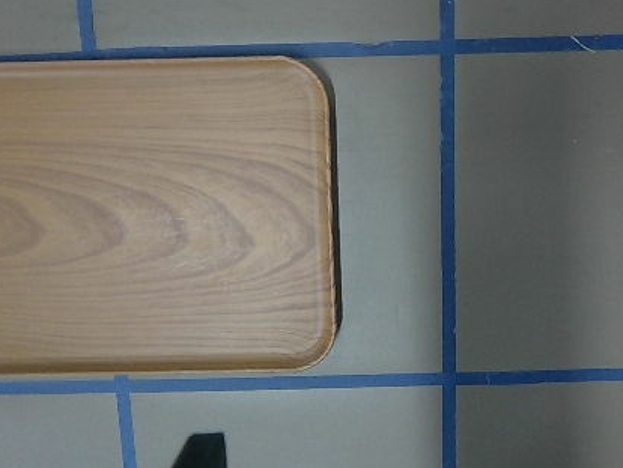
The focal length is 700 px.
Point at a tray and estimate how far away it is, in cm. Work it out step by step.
Pixel: (113, 211)
Edge pixels: (112, 62), (118, 372)
Span in pixels = √((118 − 112)² + (372 − 62)²) = 310 px
Actual span ≈ 22.5 cm
Depth = focal length × actual span / span in pixels = 700 × 22.5 / 310 = 50.8 cm
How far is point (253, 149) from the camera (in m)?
0.484
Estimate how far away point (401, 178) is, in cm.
48.7
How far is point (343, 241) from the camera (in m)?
0.496
